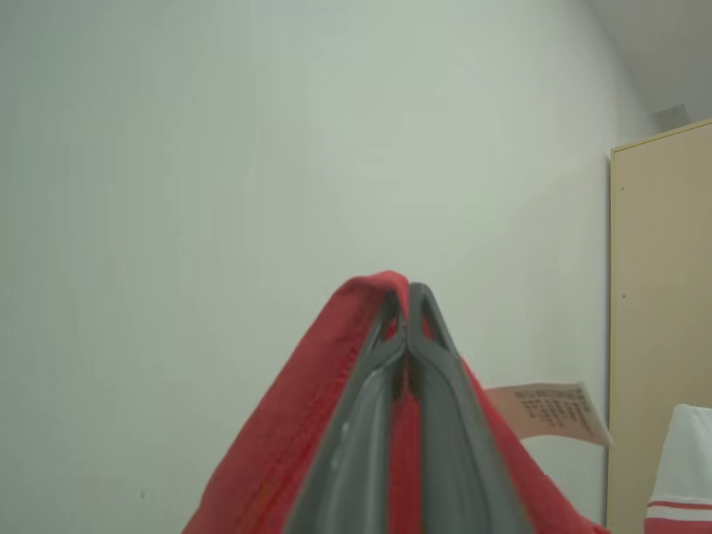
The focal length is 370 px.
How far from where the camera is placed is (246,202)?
0.46 m

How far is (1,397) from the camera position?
1.082ft

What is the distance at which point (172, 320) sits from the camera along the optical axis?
399 millimetres

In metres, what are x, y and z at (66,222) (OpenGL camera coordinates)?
(-0.271, 0.042, -0.364)

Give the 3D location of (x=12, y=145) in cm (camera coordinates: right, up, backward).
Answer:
(-31.1, 11.0, -34.6)

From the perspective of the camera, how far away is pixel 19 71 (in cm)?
35.2

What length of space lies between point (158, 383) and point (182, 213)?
0.18 meters

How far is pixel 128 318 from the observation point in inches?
14.98

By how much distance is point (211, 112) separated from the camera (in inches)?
17.71

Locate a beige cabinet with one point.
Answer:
[699,296]

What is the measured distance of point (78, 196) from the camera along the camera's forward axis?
1.218ft

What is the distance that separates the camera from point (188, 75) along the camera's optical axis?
0.44m

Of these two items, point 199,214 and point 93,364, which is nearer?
point 93,364

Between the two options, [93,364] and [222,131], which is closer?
[93,364]

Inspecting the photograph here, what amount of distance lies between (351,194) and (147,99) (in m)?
0.27

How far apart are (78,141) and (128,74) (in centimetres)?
9.3

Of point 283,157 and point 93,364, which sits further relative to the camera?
point 283,157

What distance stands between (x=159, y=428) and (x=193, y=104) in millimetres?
354
